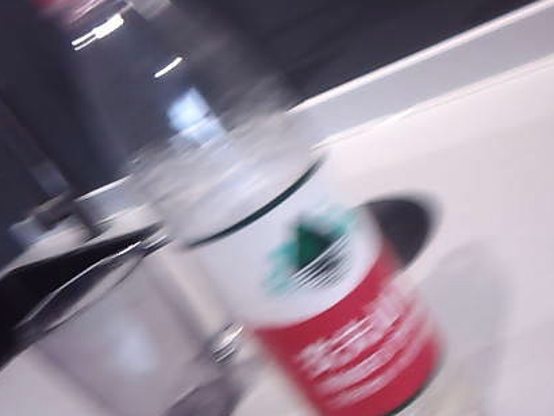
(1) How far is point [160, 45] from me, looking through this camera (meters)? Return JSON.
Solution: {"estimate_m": 0.187}
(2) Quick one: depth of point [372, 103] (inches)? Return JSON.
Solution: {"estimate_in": 28.0}
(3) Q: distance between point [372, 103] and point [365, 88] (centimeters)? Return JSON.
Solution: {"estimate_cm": 1.9}
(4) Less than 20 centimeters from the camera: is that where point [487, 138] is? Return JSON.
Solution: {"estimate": false}
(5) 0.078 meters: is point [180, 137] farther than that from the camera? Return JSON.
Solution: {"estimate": true}
